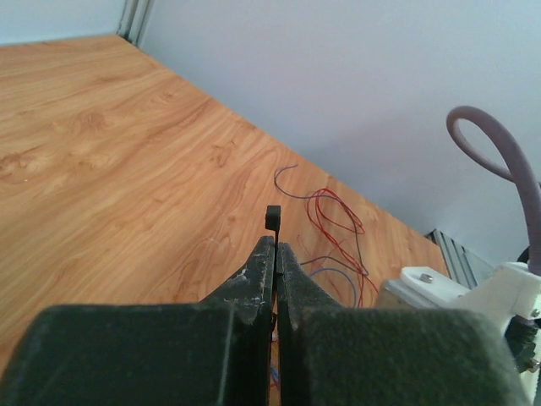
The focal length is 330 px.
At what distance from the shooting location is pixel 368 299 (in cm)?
40.3

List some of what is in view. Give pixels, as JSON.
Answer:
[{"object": "zip tie", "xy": [273, 218]}]

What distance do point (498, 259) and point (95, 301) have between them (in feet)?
2.536

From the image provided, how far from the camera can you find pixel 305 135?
2.144 feet

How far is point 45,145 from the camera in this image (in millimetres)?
312

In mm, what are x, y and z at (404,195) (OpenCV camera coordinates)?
(263, -21, 674)

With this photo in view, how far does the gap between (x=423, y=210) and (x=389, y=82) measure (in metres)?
0.271

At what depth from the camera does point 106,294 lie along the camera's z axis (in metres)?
0.243

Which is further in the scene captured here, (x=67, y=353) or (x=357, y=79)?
(x=357, y=79)

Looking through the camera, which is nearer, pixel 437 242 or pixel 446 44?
pixel 446 44

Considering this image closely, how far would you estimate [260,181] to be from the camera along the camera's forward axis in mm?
470

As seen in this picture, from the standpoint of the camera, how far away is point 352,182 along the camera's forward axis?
681mm

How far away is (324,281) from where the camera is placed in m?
0.385

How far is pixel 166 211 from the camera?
1.096 feet

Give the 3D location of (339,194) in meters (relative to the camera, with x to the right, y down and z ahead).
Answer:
(0.110, -0.019, 0.572)

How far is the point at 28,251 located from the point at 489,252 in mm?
795

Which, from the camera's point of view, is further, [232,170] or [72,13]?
[72,13]

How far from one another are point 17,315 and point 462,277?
0.650 meters
